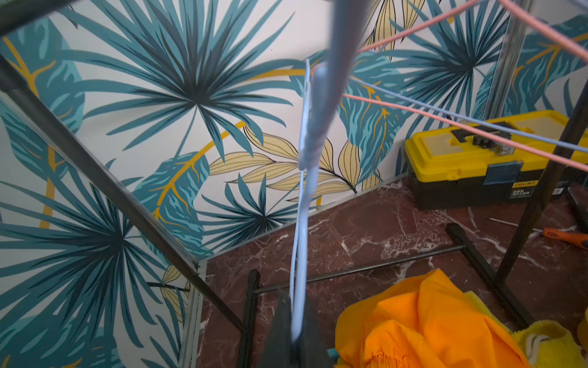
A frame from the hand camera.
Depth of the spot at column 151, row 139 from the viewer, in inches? 20.7
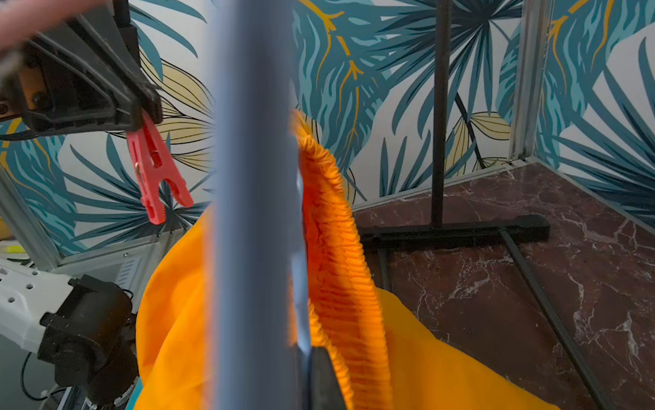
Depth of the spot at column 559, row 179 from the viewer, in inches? 24.7
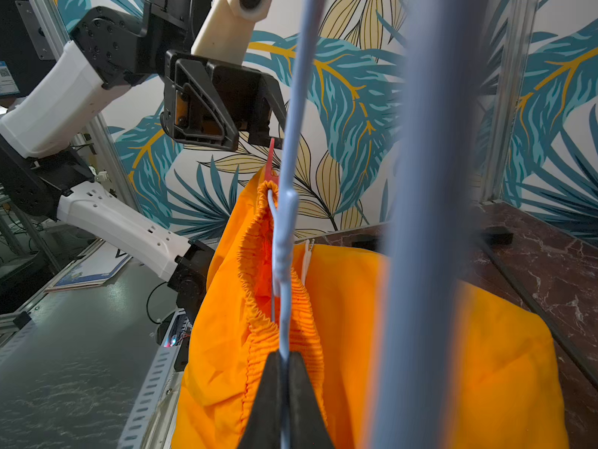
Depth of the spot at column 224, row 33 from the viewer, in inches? 8.9
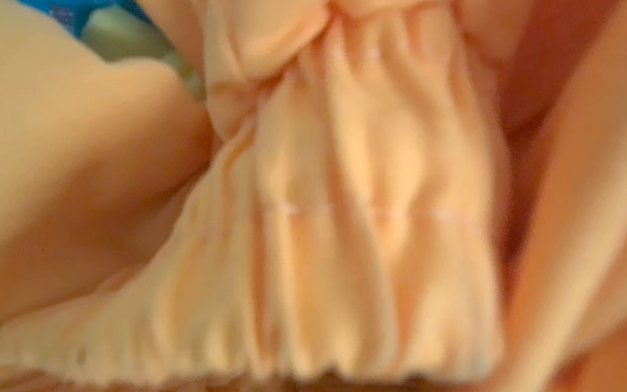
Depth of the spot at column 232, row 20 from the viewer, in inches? 2.4
